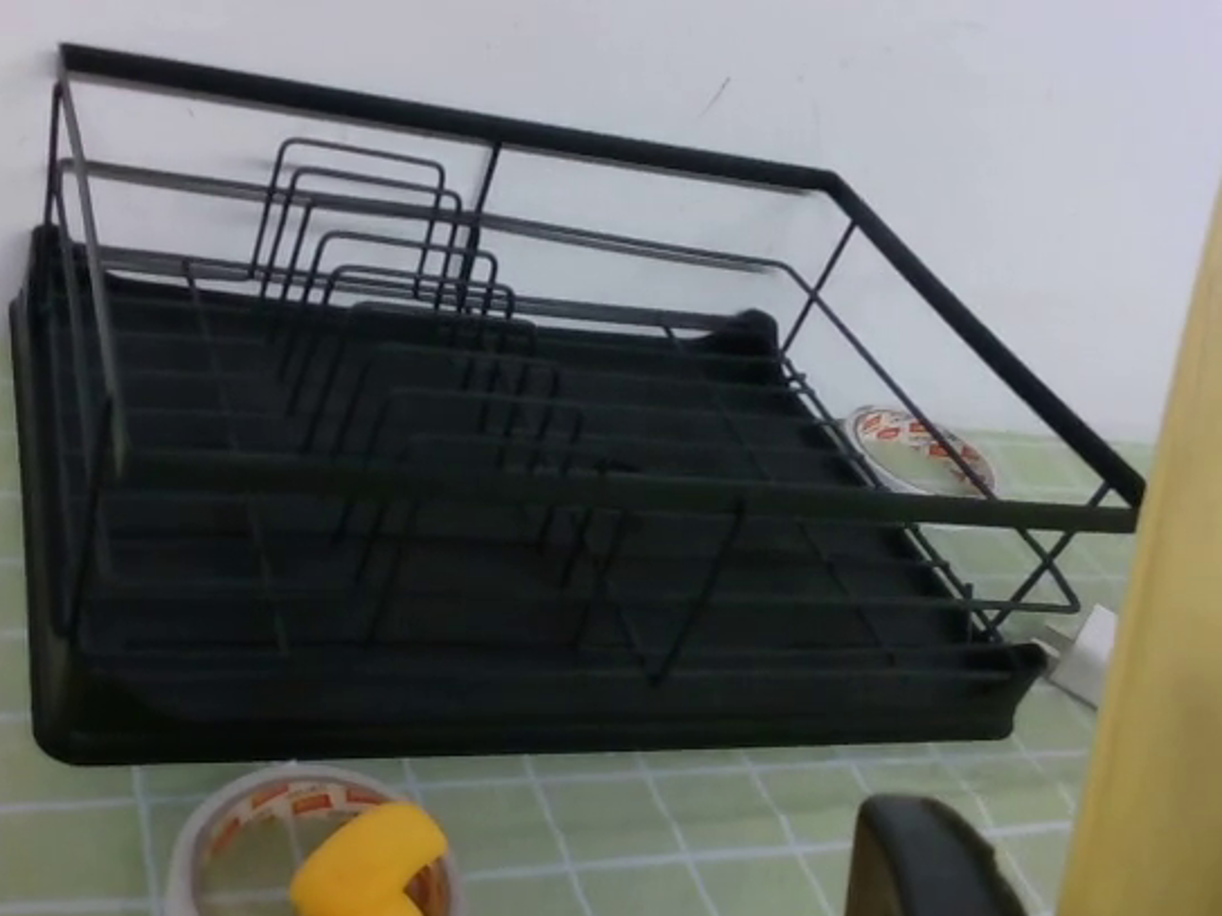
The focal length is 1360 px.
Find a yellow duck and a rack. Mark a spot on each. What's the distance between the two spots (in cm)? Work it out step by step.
Yellow duck: pixel (349, 887), depth ≈ 43.4 cm
Rack: pixel (408, 467), depth ≈ 43.7 cm
Offset across the image ≈ 13.6 cm
Depth offset = 43.7 − 43.4 = 0.3 cm
Straight-line distance = √(offset across the image² + depth offset²) = √(13.6² + 0.3²) = 13.6 cm
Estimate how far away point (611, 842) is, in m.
0.52
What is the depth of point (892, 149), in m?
0.78
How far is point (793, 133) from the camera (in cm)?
76.8
